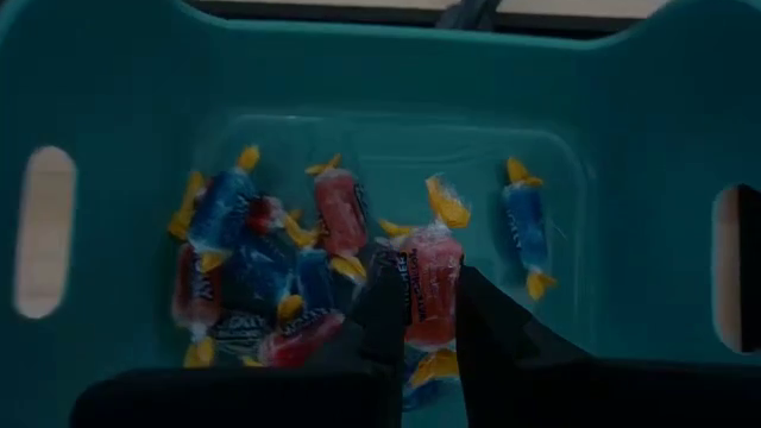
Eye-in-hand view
### Moving the center of a region of interest from the red sweet @ (x=339, y=194) over to the small blue-wrapped sweet @ (x=521, y=201), is the horizontal move to the right or left?
Right.

### When the small blue-wrapped sweet @ (x=521, y=201) is spotted before the red sweet @ (x=339, y=194) during a straight side-to-side glance across the photo, toward which side, right or left, is the glance moving?
Left.

### Would the teal bin @ (x=149, y=85) sit on the right once the photo is rotated through 180 degrees?
Yes.

